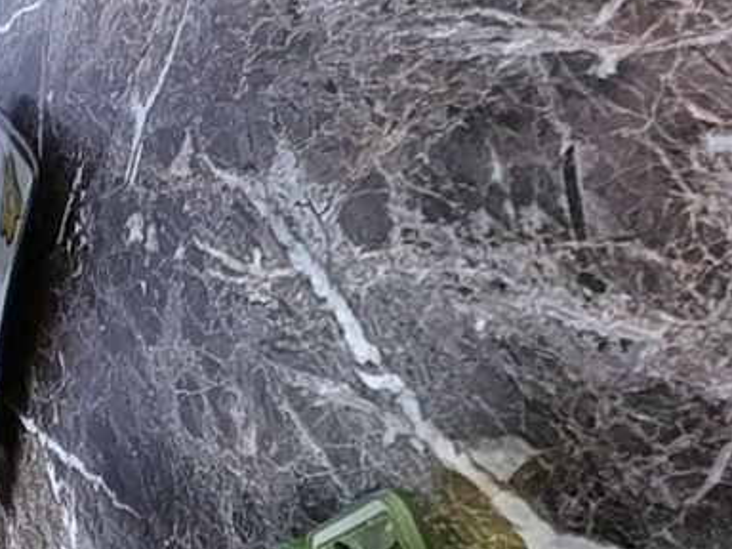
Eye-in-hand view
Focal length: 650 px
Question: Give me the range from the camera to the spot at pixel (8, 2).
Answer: ~43.1 cm

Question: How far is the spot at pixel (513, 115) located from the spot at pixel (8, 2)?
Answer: ~47.6 cm

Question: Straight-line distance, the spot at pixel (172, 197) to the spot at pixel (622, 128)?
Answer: ~14.4 cm

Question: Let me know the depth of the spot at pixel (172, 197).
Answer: ~20.1 cm

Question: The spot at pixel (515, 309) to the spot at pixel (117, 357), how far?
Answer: ~15.7 cm

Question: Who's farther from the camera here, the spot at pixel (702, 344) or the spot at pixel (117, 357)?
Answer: the spot at pixel (117, 357)

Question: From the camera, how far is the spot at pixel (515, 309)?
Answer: ~11.5 cm

